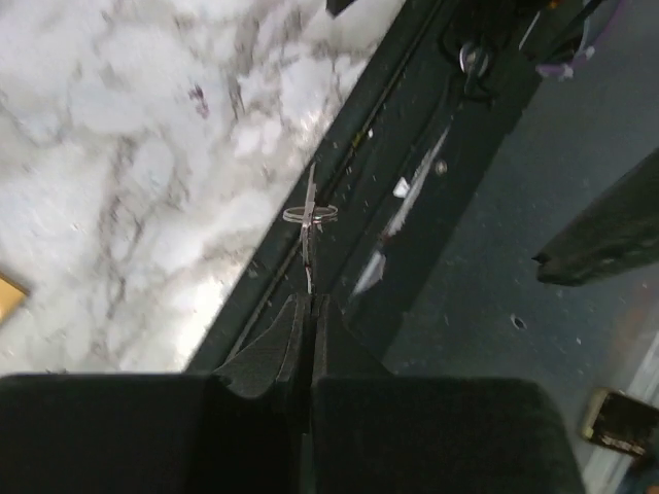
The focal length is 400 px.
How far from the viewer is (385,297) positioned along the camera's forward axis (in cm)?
36.7

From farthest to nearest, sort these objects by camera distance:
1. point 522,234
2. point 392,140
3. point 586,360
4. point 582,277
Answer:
point 586,360 > point 522,234 > point 392,140 > point 582,277

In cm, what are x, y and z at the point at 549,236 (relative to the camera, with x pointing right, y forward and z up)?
(23.3, 43.2, 1.7)

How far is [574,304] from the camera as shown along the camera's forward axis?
469mm

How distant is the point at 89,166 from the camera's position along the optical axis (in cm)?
26.3

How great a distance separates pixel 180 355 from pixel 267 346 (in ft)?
0.804

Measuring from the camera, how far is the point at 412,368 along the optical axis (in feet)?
1.287

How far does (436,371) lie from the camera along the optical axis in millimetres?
403

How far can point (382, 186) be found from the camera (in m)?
0.349

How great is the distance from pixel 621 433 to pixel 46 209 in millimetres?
680

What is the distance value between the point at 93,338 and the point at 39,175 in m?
0.114

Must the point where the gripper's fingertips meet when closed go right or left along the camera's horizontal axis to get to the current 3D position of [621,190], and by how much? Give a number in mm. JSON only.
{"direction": "right", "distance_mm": 62}

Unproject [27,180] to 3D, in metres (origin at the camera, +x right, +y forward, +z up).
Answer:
(-0.193, 0.252, 0.045)

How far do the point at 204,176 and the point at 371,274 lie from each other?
16.1cm

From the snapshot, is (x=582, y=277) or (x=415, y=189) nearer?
(x=582, y=277)

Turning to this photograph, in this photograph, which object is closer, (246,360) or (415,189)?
(246,360)

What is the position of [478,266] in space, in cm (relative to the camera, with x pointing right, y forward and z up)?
(14.4, 40.1, -1.4)

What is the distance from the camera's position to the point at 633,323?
1.712ft

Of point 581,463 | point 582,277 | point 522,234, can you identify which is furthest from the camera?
point 581,463

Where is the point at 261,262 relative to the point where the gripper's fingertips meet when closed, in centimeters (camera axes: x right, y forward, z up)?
(-5.0, 17.2, 1.0)

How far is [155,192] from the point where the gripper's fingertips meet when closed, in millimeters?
187

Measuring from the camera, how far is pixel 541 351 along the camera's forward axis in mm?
460

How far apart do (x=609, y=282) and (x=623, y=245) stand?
50.9cm

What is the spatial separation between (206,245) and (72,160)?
0.101m

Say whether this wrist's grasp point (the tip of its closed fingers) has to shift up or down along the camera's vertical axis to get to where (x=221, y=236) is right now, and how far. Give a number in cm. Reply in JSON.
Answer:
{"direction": "up", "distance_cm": 3.1}

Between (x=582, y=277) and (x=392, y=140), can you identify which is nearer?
(x=582, y=277)

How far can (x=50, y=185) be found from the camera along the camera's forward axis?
0.843 feet
